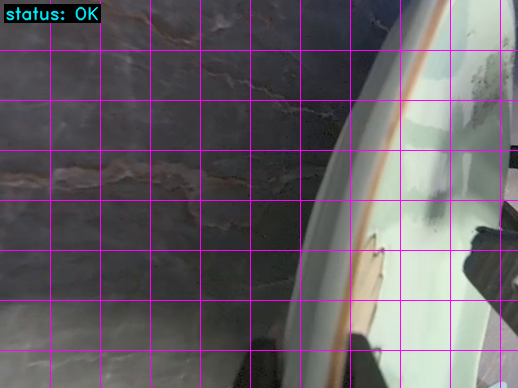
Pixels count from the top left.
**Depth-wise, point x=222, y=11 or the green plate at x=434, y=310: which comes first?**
The closer one is point x=222, y=11.

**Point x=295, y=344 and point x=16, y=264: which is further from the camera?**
Point x=16, y=264 sits farther back.

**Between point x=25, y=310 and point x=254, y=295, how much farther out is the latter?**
I'd say 0.048 m.

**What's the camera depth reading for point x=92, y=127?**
0.105 m from the camera.

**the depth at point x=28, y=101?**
That's 0.095 m.

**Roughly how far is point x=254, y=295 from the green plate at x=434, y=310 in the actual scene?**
I'd say 0.068 m.

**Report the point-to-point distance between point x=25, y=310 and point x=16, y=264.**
I get 0.012 m.

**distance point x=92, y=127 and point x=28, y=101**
~0.014 m

